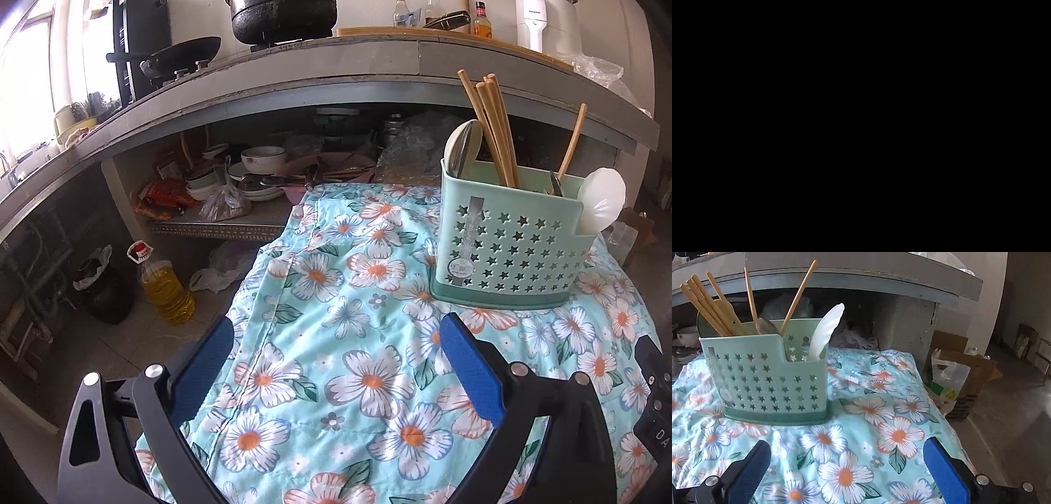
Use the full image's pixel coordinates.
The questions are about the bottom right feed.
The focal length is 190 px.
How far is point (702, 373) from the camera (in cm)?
35.2
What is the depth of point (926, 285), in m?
0.384
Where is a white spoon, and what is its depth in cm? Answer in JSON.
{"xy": [824, 333], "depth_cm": 20.3}
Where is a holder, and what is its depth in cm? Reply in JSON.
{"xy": [768, 382], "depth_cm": 23.0}
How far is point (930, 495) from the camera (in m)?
0.180
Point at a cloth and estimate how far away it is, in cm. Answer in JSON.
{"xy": [847, 478], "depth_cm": 20.4}
